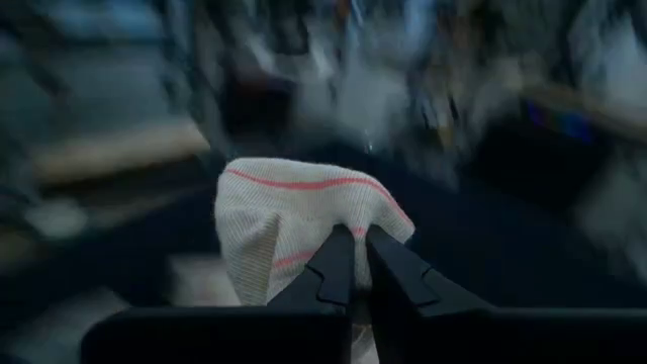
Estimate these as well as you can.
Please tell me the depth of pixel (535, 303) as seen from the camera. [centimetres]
Its depth is about 24.1 centimetres.

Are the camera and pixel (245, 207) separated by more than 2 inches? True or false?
True.

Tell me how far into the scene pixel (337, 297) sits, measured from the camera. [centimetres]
Roughly 6.2 centimetres from the viewpoint.

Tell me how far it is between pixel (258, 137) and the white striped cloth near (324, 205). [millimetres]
Looks like 1973 millimetres.

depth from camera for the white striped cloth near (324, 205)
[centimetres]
The camera is 11.0 centimetres from the white striped cloth near (324, 205).

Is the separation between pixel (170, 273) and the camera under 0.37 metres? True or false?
True.

